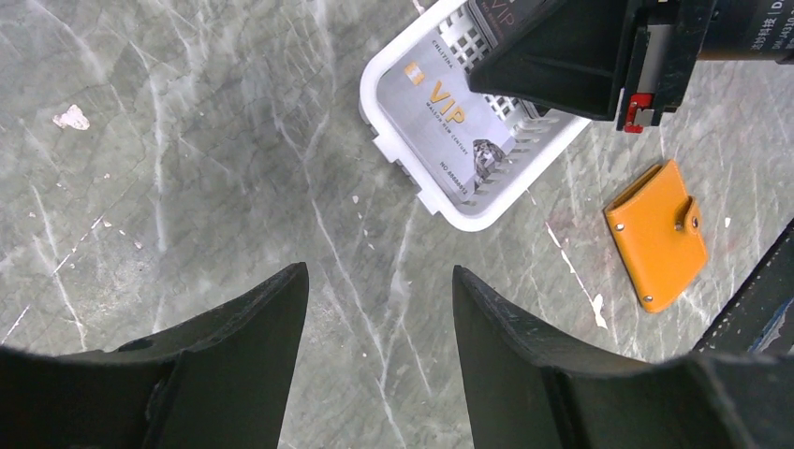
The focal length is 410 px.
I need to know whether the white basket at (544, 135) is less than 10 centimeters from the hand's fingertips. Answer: no
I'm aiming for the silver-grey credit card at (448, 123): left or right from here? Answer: right
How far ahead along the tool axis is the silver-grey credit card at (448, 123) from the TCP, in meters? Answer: 0.113 meters
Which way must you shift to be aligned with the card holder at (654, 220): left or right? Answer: right
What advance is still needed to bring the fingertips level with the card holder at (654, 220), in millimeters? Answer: 127 millimeters
